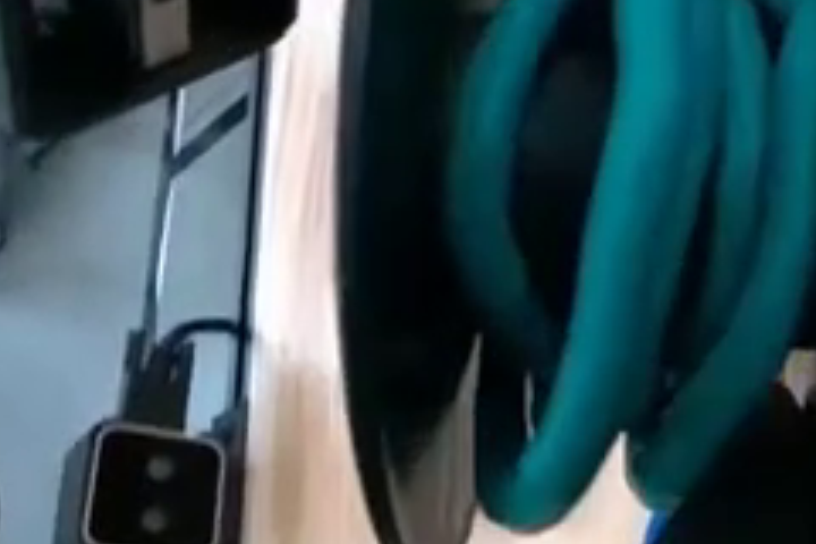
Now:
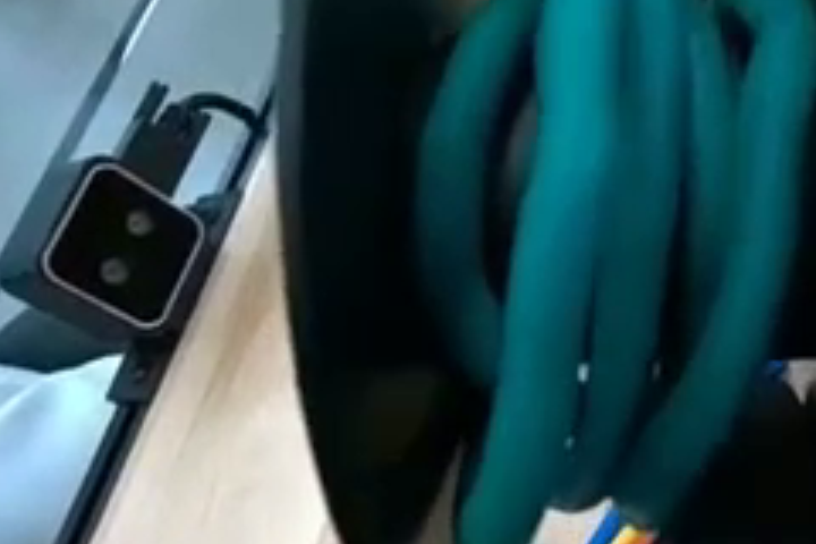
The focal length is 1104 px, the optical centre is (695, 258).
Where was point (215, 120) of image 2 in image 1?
[200, 344]
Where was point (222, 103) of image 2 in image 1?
[204, 325]
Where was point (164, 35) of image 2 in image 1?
[185, 265]
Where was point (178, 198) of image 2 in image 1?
[191, 429]
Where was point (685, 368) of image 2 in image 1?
moved
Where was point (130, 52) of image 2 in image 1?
[161, 288]
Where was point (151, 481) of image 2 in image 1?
out of view
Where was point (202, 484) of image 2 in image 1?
out of view
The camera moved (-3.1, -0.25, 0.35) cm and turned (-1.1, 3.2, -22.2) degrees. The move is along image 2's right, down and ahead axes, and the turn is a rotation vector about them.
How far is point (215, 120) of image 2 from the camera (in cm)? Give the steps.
In image 1: (200, 344)
Lens distortion: small
Corrected for the turn = (200, 344) rotated by (1.1, -3.2, 22.2) degrees = (134, 115)
Parallax in x = 134 - 215 = -81 px
Pixels from centre = 134 - 695 = -561 px
Depth = (focal length * move right - pixels from centre * move ahead) / parallax = (1104 * (-3.1) - (-561) * 0.35) / (-81) = (-3422.4 - (-196.35)) / (-81) = -3226.05 / (-81) = 39.8 cm
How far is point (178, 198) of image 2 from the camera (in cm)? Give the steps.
In image 1: (191, 429)
Lens distortion: small
Corrected for the turn = (191, 429) rotated by (1.1, -3.2, 22.2) degrees = (92, 192)
Parallax in x = 92 - 178 = -86 px
Pixels from centre = 92 - 695 = -603 px
Depth = (focal length * move right - pixels from centre * move ahead) / parallax = (1104 * (-3.1) - (-603) * 0.35) / (-86) = (-3422.4 - (-211.05)) / (-86) = -3211.35 / (-86) = 37.3 cm
